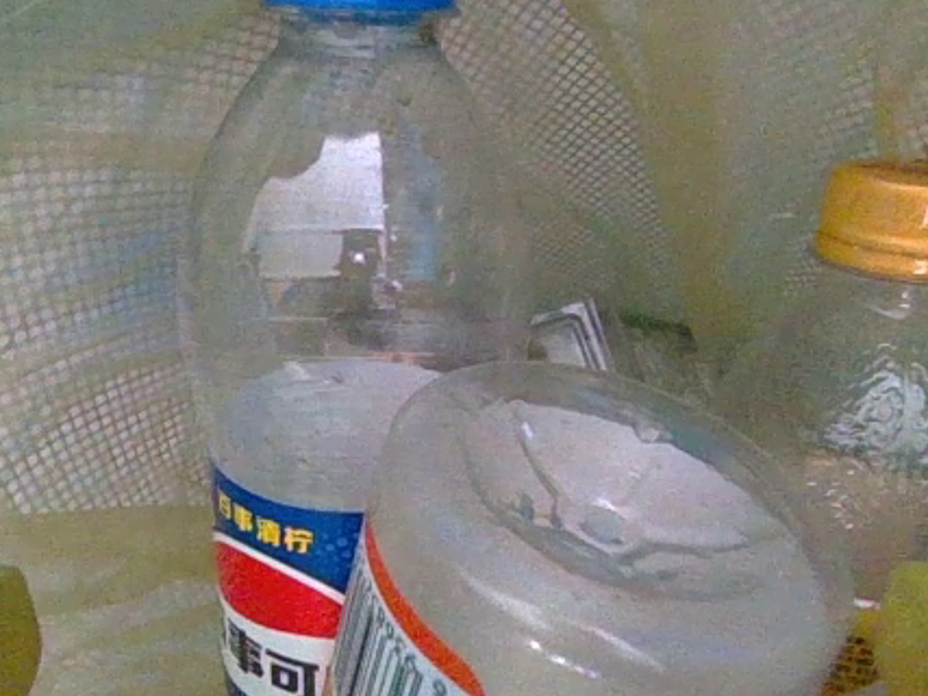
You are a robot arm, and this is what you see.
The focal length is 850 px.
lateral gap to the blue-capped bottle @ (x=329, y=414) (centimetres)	left: 2.0
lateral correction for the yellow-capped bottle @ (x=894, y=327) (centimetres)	right: 8.6
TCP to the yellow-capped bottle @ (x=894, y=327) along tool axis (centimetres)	7.5
